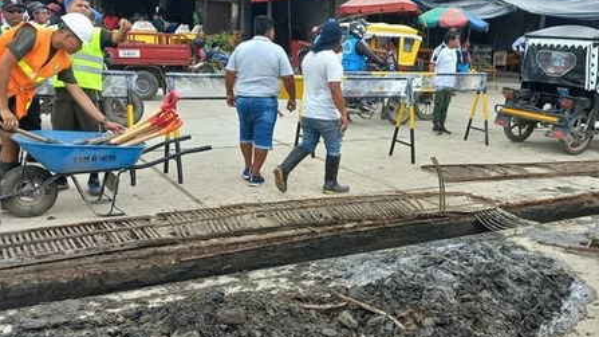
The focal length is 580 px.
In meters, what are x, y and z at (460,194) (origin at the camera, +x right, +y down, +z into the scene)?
(1.77, 0.28, 6.24)

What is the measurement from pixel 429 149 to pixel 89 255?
18.4 ft

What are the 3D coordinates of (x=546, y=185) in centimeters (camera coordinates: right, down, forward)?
(303, 21, 688)

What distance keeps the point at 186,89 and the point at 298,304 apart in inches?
162

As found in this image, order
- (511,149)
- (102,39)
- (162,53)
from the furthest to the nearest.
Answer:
(162,53)
(511,149)
(102,39)

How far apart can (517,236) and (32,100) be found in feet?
15.5

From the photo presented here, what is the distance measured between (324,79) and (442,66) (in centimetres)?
485

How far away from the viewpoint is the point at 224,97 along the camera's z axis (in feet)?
23.8

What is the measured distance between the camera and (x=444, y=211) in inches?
221

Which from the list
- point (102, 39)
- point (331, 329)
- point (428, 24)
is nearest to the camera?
point (331, 329)

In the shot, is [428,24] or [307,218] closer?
[307,218]

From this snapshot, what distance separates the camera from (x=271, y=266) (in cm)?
482

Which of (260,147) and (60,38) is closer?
(60,38)

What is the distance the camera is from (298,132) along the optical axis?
7.89 meters

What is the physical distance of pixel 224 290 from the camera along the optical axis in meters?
3.88

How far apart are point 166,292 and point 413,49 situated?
12.2 meters

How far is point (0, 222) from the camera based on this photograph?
16.2 feet

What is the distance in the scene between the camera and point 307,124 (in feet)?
19.9

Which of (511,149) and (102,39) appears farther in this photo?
(511,149)

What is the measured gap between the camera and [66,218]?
5156 millimetres

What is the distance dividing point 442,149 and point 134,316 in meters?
6.22

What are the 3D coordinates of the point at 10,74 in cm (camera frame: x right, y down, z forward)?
(-225, -73, 470)

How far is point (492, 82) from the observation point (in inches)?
830
